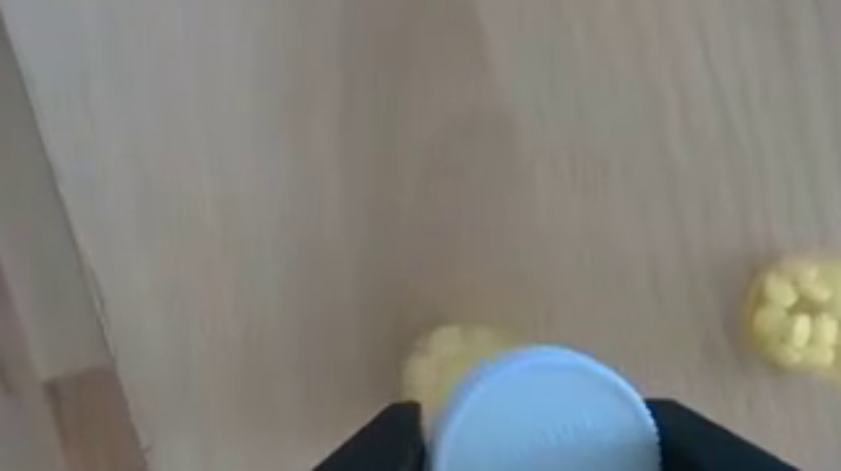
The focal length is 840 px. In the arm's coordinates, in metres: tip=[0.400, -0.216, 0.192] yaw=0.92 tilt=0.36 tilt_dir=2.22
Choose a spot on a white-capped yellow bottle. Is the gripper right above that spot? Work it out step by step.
White-capped yellow bottle: at (542, 467)
Where the gripper would land: (545, 433)
Error right in the picture ≈ -0.004 m
Error up in the picture ≈ 0.000 m
Picture right, in the arm's axes = (cos(yaw), sin(yaw)) = (cos(0.92), sin(0.92)) = (0.606, 0.796)
Picture up, in the arm's axes = (-sin(yaw), cos(yaw)) = (-0.796, 0.606)
Move = error right × picture right + error up × picture up = -0.004 × (0.606, 0.796) + 0.000 × (-0.796, 0.606) = (-0.002, -0.003) m
Goal = tip + move = (0.400, -0.216) + (-0.002, -0.003) = (0.398, -0.219) m
Distance to move = √((-0.002)² + (-0.003)²) = 0.004 m
Lined up (within 0.02 m)? 0.004 < 0.02, so yes
